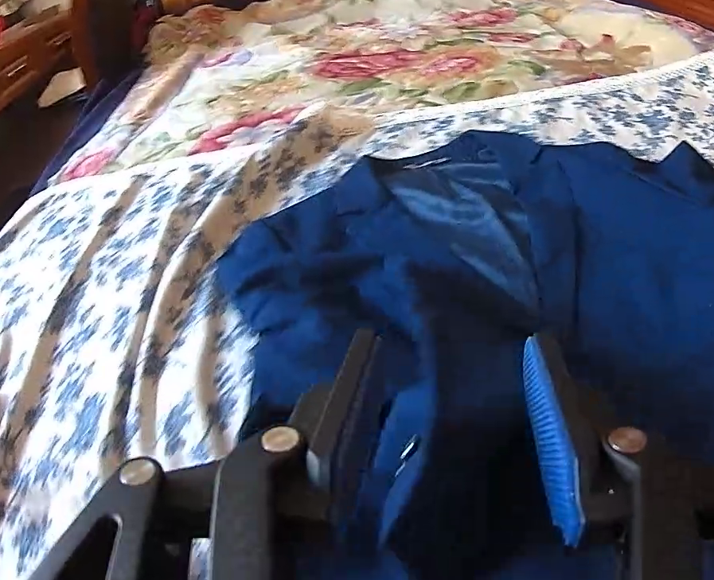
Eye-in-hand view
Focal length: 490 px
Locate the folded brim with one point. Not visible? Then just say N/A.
N/A
The blazer at [661, 265]: more than 7.1 inches from the lens or not? Yes or no? Not visible? Then just say N/A.
yes
